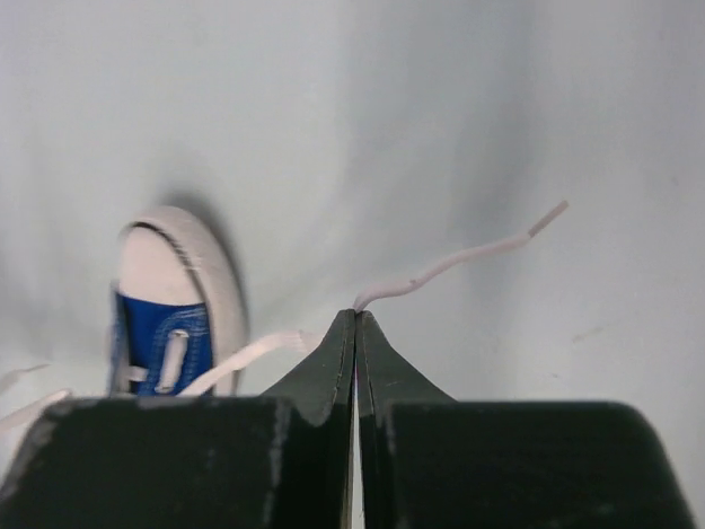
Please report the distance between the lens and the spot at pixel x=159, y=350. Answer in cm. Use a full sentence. Relative to the camera, the spot at pixel x=159, y=350 sits at a depth of 27.1 centimeters.
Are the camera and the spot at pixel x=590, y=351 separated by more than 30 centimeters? no
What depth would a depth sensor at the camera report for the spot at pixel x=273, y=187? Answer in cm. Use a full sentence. The picture puts the spot at pixel x=273, y=187 at a depth of 26.6 centimeters.
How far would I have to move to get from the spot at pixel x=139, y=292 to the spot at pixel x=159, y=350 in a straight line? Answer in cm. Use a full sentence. A string stretched from the spot at pixel x=139, y=292 to the spot at pixel x=159, y=350 would measure 3.8 centimeters.
